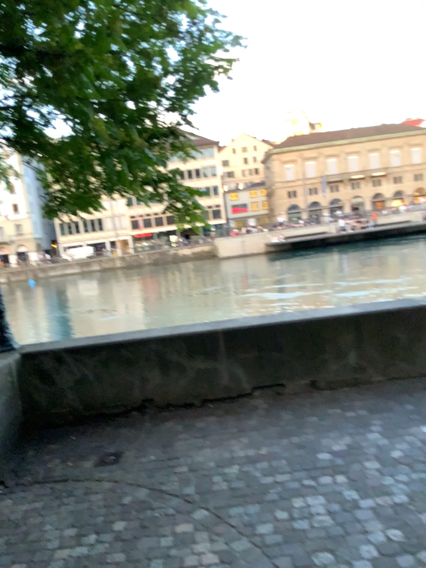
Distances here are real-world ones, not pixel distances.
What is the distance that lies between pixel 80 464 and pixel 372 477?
7.19 ft

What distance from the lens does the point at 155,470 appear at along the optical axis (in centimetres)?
335

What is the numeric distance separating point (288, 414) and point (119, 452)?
4.71ft

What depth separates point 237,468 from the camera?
3.19 m

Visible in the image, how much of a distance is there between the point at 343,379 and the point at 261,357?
2.63 ft

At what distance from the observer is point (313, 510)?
2.58 m

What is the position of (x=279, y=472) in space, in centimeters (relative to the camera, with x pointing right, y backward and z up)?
(44, -305, -127)

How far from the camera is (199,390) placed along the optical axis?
4480mm

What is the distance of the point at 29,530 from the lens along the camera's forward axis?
2.81 metres

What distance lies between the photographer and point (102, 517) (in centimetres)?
284

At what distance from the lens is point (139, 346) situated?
4449mm

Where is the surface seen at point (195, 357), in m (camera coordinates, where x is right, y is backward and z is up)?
(-0.16, -4.44, -0.75)

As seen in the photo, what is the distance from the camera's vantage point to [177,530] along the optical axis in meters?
2.59

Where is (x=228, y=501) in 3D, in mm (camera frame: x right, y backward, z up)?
(98, -2795, -1334)

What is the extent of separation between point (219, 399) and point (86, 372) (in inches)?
51.2

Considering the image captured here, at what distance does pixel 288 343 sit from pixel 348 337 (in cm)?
56

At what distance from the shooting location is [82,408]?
14.9 feet
